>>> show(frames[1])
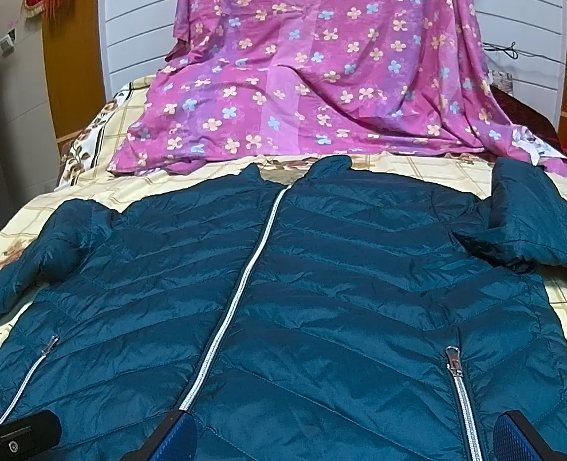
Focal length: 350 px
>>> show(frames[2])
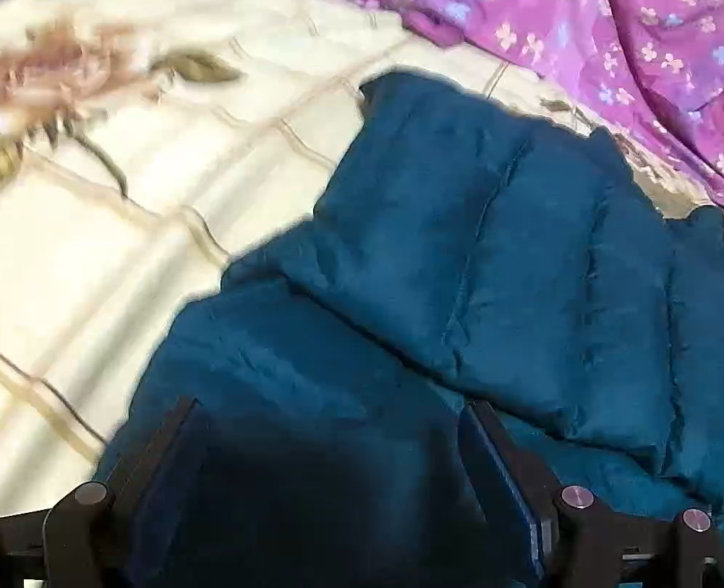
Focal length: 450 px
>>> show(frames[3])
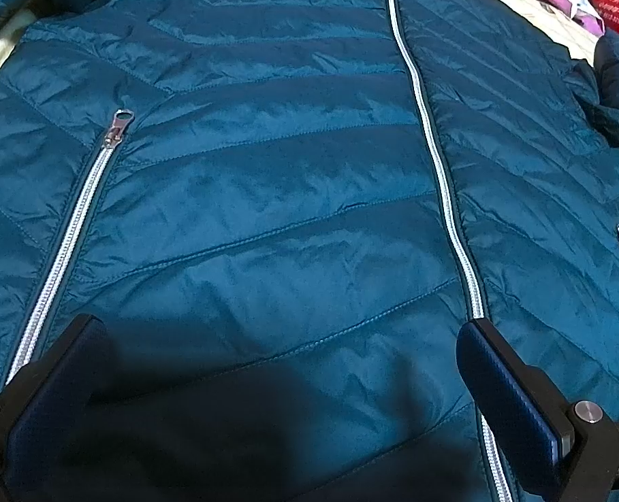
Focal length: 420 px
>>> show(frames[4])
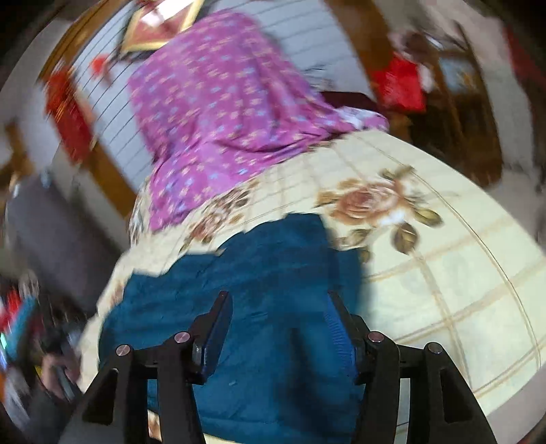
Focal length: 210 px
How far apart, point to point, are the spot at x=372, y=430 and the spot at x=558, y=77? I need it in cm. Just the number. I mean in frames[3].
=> 42.5
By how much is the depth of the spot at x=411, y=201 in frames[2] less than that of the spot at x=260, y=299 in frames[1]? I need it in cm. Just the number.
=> 10.6
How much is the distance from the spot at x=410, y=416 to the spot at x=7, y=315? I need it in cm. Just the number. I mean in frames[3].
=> 15.3
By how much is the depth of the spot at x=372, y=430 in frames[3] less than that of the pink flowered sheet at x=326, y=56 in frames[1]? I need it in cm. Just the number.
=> 83.2
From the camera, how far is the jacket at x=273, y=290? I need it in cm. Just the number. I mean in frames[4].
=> 22.5
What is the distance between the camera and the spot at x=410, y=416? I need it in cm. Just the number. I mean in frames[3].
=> 14.4
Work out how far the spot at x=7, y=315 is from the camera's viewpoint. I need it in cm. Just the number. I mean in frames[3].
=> 12.4
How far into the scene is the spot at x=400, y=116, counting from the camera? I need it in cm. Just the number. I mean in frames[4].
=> 73.4
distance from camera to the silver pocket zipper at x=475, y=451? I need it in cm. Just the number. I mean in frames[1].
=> 14.1
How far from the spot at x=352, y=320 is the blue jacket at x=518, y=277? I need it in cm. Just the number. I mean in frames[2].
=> 8.1
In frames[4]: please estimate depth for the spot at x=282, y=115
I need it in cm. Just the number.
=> 91.3
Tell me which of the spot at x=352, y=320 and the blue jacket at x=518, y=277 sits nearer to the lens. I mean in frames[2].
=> spot at x=352, y=320
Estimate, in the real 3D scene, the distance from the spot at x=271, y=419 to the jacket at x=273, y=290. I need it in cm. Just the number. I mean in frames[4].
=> 13.5
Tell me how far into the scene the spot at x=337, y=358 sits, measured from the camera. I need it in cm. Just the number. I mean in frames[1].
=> 21.1
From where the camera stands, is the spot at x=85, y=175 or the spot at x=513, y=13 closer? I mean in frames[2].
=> spot at x=85, y=175
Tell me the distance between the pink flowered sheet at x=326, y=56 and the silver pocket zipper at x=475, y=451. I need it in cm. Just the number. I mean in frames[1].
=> 105.1
